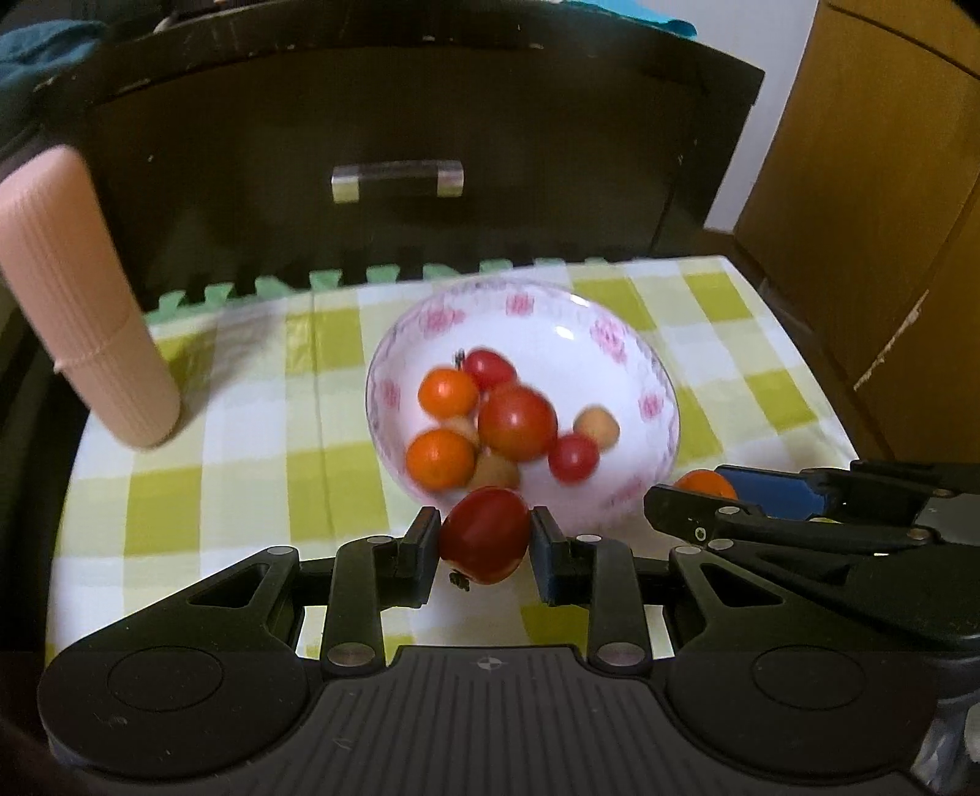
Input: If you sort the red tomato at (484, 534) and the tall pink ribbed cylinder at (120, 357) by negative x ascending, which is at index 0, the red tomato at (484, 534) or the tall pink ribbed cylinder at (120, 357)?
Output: the red tomato
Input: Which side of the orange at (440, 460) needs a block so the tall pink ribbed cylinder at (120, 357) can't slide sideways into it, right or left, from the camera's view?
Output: left
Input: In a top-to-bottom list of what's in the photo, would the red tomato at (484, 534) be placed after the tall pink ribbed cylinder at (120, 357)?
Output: yes
